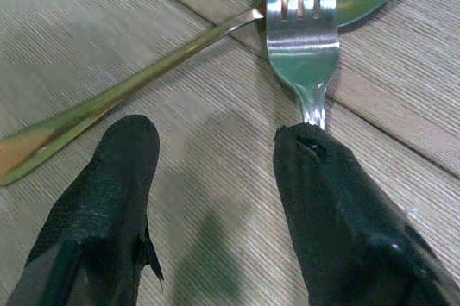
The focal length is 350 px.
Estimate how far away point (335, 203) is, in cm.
6.6
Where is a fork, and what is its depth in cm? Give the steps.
Position in the image: (301, 21)
Endpoints: (266, 19), (335, 16)
Size in pixels = √((335 - 266)² + (19 - 16)²) = 69 px
Actual size ≈ 2.7 cm
Depth = focal length · actual size / size in pixels = 350 · 2.7 / 69 = 13.7 cm
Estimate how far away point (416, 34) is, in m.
0.138
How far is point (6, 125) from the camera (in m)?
0.164
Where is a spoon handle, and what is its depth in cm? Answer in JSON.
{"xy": [9, 159], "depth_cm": 14.9}
